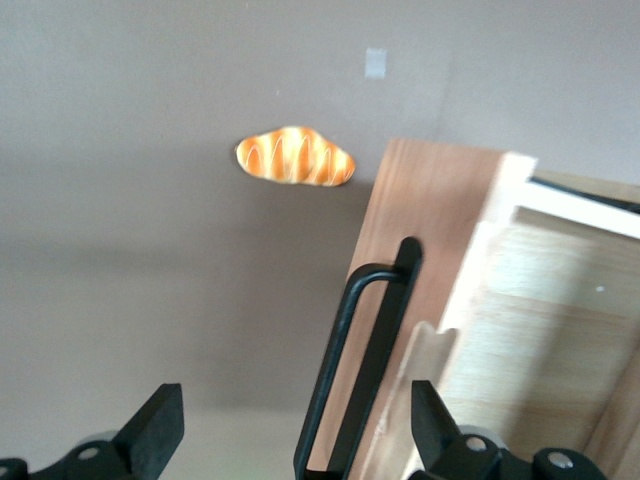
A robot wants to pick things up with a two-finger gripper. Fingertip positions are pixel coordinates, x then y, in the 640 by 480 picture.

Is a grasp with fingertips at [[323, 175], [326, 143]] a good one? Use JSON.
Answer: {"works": false, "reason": "too_narrow"}

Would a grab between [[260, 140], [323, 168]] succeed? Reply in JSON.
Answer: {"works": false, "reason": "too_narrow"}

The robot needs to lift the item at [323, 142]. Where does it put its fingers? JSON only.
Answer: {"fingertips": [[294, 190], [300, 118]]}

